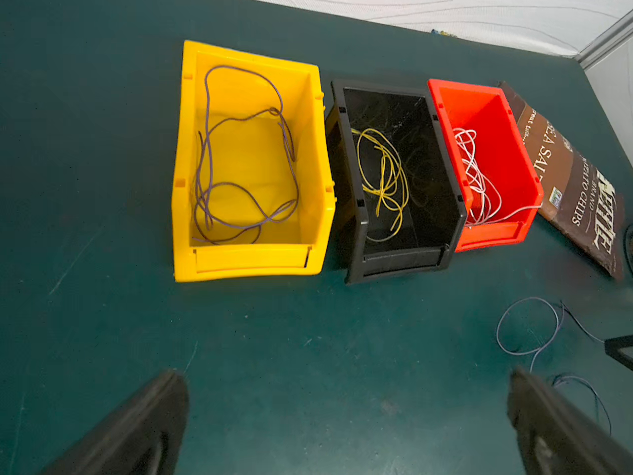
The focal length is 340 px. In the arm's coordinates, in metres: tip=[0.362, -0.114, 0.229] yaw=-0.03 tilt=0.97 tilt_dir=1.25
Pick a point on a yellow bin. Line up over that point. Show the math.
Yellow bin: at (249, 163)
Where the gripper would land: (244, 378)
Gap right in the picture ≈ -0.017 m
Gap up in the picture ≈ 0.185 m
Picture right, in the arm's axes = (cos(yaw), sin(yaw)) = (cos(-0.03), sin(-0.03)) = (1.000, -0.030)
Picture up, in the arm's axes = (-sin(yaw), cos(yaw)) = (0.030, 1.000)
Move = gap right · picture right + gap up · picture up = -0.017 · (1.000, -0.030) + 0.185 · (0.030, 1.000) = (-0.011, 0.186) m
Target = tip + move = (0.362, -0.114) + (-0.011, 0.186) = (0.351, 0.072) m
Length of the move = √((-0.011)² + 0.186²) = 0.186 m
Lined up before the move (within 0.02 m)? 0.186 ≥ 0.02, so no
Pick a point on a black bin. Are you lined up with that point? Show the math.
Black bin: at (397, 111)
Where the gripper would land: (244, 378)
Gap right in the picture ≈ 0.133 m
Gap up in the picture ≈ 0.256 m
Picture right, in the arm's axes = (cos(yaw), sin(yaw)) = (cos(-0.03), sin(-0.03)) = (1.000, -0.030)
Picture up, in the arm's axes = (-sin(yaw), cos(yaw)) = (0.030, 1.000)
Move = gap right · picture right + gap up · picture up = 0.133 · (1.000, -0.030) + 0.256 · (0.030, 1.000) = (0.141, 0.252) m
Target = tip + move = (0.362, -0.114) + (0.141, 0.252) = (0.503, 0.138) m
Length of the move = √(0.141² + 0.252²) = 0.289 m
Lined up (within 0.02 m)? 0.289 ≥ 0.02, so no
